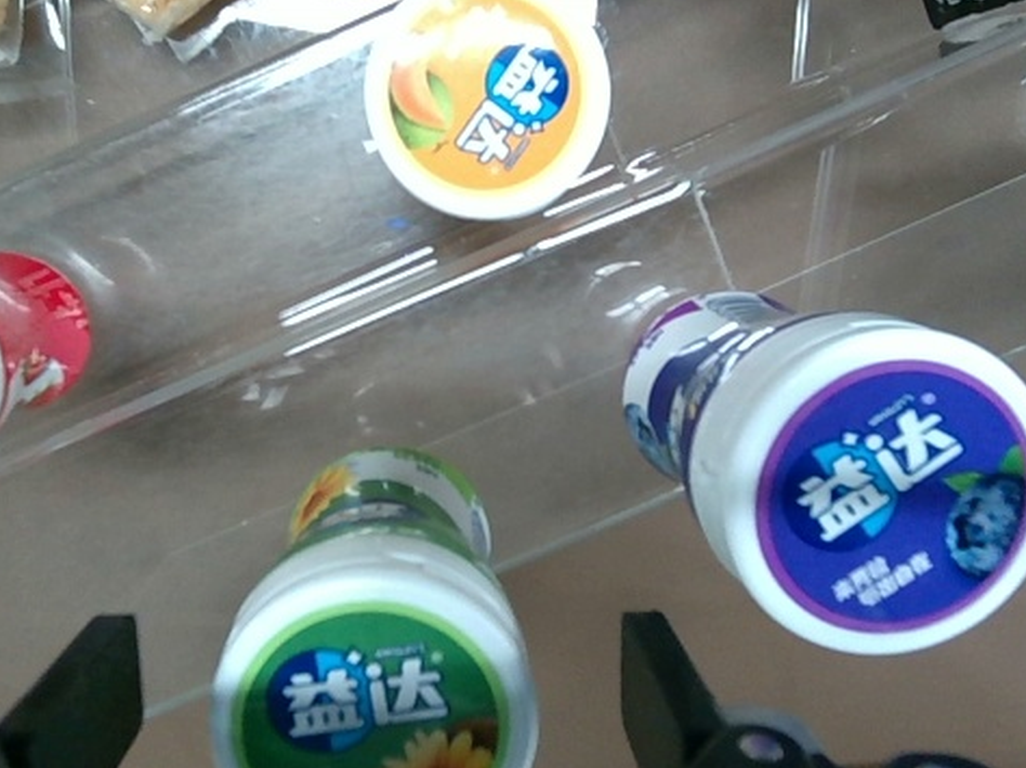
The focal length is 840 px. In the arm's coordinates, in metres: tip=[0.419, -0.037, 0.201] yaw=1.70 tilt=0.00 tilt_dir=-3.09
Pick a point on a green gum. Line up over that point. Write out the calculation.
Green gum: at (375, 686)
Where the gripper would land: (388, 623)
Offset right in the image: about 0.000 m
Offset up in the image: about -0.001 m
Image right, in the arm's axes = (cos(yaw), sin(yaw)) = (cos(1.70), sin(1.70)) = (-0.129, 0.992)
Image up, in the arm's axes = (-sin(yaw), cos(yaw)) = (-0.992, -0.129)
Move = offset right * image right + offset up * image up = 0.000 * (-0.129, 0.992) + (-0.001) * (-0.992, -0.129) = (0.001, 0.000) m
Goal = tip + move = (0.419, -0.037) + (0.001, 0.000) = (0.420, -0.037) m
Distance to move = sqrt(0.001^2 + 0.000^2) = 0.001 m
Lined up before moving (within 0.02 m)? 0.001 < 0.02, so yes
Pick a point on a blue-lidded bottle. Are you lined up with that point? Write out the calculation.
Blue-lidded bottle: at (875, 483)
Where the gripper would land: (388, 623)
Offset right in the image: about 0.080 m
Offset up in the image: about 0.031 m
Image right, in the arm's axes = (cos(yaw), sin(yaw)) = (cos(1.70), sin(1.70)) = (-0.129, 0.992)
Image up, in the arm's axes = (-sin(yaw), cos(yaw)) = (-0.992, -0.129)
Move = offset right * image right + offset up * image up = 0.080 * (-0.129, 0.992) + 0.031 * (-0.992, -0.129) = (-0.041, 0.075) m
Goal = tip + move = (0.419, -0.037) + (-0.041, 0.075) = (0.378, 0.038) m
Distance to move = sqrt((-0.041)^2 + 0.075^2) = 0.085 m
Lined up (within 0.02 m)? 0.085 >= 0.02, so no
